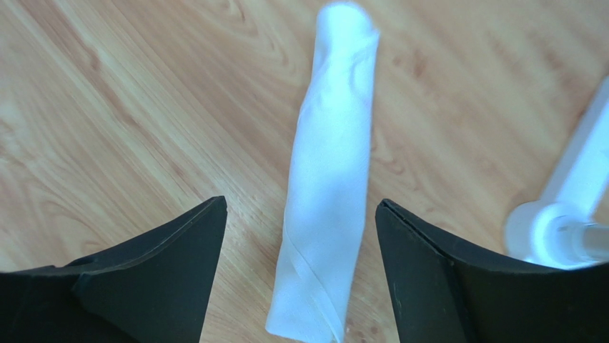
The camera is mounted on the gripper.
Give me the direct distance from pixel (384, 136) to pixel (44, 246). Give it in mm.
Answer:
My estimate is 269 millimetres.
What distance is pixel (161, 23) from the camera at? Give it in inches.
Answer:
Approximately 9.9 inches.
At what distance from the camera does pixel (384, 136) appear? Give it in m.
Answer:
About 0.256 metres from the camera.
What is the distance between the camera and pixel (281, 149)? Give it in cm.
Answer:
The depth is 24.6 centimetres.
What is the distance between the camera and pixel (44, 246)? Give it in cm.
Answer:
Close to 21.8 centimetres.
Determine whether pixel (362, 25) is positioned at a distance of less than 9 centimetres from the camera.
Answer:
No
